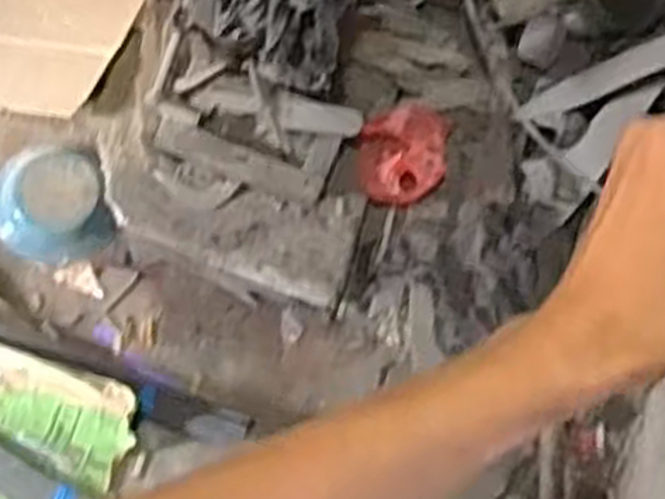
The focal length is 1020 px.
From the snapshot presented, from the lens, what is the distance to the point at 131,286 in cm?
162.4

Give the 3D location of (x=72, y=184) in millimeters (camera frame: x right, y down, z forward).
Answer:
(-429, -106, 1651)

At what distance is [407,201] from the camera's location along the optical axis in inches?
63.41

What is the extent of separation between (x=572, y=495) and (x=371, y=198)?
1.726 ft

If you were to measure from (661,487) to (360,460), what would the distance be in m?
1.23

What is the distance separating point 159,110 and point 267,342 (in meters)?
0.41

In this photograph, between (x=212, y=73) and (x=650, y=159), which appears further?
(x=212, y=73)

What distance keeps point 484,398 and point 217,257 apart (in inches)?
49.75

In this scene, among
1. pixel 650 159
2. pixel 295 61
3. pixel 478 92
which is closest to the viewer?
pixel 650 159

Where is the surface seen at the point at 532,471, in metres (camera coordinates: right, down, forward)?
(0.290, 0.322, 1.567)

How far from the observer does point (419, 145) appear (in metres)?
1.61

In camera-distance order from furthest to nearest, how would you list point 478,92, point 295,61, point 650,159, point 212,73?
point 478,92, point 212,73, point 295,61, point 650,159

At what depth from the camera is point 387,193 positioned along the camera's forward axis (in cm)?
160.0

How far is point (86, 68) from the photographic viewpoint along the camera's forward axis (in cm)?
170.5

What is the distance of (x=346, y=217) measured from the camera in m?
1.62

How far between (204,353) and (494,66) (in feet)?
2.23

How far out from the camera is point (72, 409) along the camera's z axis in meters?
1.51

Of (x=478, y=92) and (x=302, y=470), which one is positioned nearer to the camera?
(x=302, y=470)

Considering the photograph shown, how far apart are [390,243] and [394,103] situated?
24.5 centimetres

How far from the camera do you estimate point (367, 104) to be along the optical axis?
5.535 feet

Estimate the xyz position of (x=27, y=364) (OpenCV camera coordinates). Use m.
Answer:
(-0.455, 0.171, 1.515)

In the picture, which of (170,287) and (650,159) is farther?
(170,287)

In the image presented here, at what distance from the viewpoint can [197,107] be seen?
1556mm
